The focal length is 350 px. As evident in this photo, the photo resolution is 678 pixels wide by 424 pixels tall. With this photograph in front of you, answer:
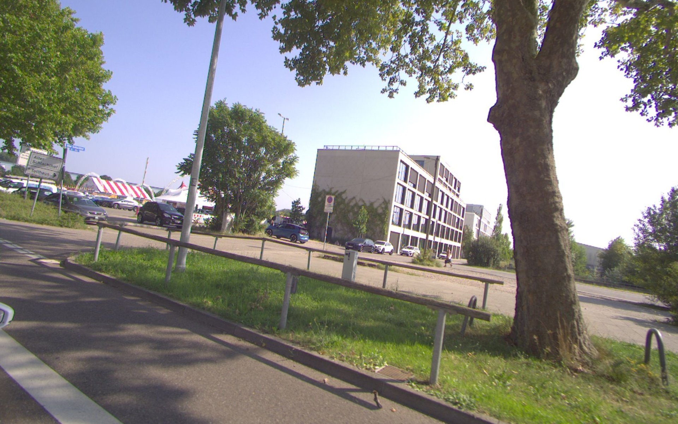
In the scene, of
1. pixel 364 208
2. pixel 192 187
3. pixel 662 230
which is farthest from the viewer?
pixel 364 208

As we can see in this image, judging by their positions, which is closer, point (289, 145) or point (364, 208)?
point (289, 145)

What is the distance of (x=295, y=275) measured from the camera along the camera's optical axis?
879 cm

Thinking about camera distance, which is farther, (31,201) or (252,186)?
(252,186)

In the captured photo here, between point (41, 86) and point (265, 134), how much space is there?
39.8 ft

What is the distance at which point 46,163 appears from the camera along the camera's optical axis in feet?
50.8

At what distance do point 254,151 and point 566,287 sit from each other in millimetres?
23521

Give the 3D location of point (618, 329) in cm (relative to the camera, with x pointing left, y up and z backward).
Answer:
(-685, -254, -857)

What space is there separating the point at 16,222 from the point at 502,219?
71067 millimetres

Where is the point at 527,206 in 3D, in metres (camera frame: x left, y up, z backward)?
(-2.75, 0.21, -5.13)

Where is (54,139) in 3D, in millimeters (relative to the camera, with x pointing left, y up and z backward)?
(18129, 5030, -22074)

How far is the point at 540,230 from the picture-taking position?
197 inches

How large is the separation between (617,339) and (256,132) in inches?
891

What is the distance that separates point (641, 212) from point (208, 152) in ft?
95.9

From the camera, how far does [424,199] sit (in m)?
63.2

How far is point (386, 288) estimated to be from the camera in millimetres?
9137

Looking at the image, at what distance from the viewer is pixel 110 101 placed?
23729 mm

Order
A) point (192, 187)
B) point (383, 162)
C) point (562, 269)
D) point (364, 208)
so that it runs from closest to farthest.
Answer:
1. point (562, 269)
2. point (192, 187)
3. point (364, 208)
4. point (383, 162)

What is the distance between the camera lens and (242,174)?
89.3 ft

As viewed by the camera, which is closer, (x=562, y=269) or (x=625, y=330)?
(x=562, y=269)

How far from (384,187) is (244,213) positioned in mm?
28008

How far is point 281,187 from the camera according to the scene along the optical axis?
27.5 metres

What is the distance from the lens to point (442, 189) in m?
73.1
